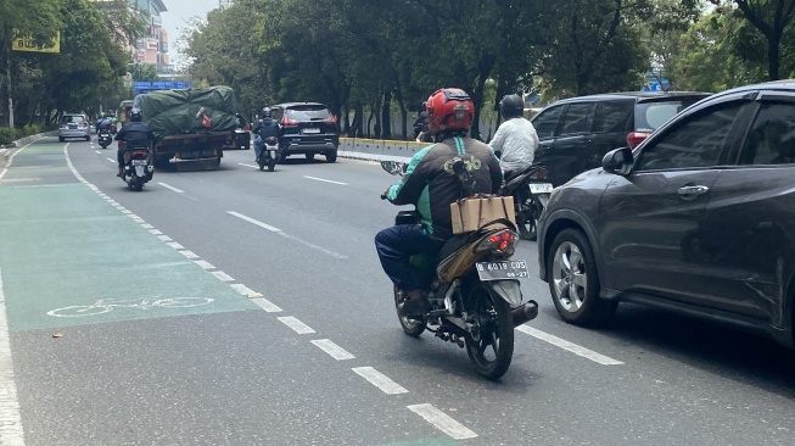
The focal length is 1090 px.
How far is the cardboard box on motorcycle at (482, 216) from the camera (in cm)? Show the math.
Opposite edges: (451, 217), (514, 208)
Actual span ≈ 38.3 cm
Span in pixels = √((514 - 451)² + (217 - 208)²) = 64 px
Distance = focal length × actual span / span in pixels = 1090 × 38.3 / 64 = 652.3 cm
